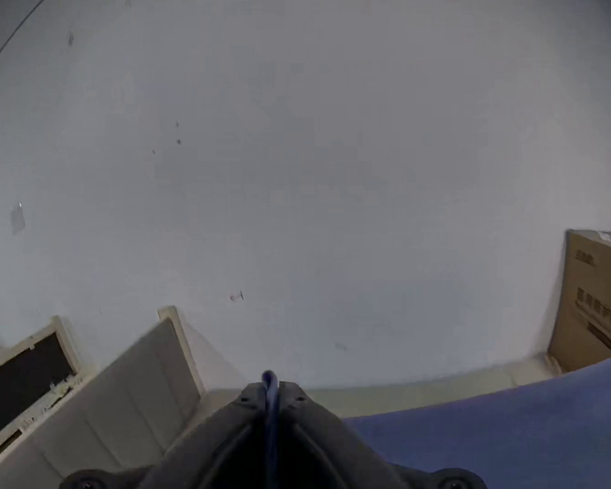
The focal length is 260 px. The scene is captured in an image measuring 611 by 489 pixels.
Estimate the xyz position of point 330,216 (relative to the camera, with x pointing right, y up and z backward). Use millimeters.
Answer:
(73, 80, -750)

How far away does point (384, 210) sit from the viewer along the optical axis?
0.730 meters

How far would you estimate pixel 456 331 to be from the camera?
2.539 ft

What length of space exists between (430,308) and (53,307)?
183.3cm

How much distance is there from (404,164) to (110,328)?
133.4 cm

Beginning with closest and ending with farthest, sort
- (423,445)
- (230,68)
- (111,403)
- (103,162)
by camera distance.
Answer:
(111,403) → (423,445) → (230,68) → (103,162)

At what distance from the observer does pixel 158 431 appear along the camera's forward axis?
0.570m

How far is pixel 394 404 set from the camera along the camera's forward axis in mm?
715

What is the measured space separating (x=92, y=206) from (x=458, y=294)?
1.403m

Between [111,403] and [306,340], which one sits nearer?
[111,403]

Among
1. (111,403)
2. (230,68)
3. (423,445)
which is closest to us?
(111,403)

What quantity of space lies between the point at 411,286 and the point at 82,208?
130.6cm

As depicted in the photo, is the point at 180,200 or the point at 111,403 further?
the point at 180,200

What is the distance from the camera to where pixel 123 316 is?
0.895 meters

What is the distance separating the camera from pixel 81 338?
0.959 metres

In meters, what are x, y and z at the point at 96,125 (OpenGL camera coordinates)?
(-0.800, 0.515, -0.744)

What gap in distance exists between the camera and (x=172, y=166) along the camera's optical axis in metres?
0.760

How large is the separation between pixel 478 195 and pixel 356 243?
1.370 feet

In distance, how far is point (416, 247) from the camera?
2.427 feet

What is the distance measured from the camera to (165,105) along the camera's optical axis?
715 millimetres

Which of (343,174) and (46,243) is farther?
(46,243)

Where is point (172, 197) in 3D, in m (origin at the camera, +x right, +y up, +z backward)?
(-0.434, 0.167, -0.781)

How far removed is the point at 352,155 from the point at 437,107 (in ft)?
1.008
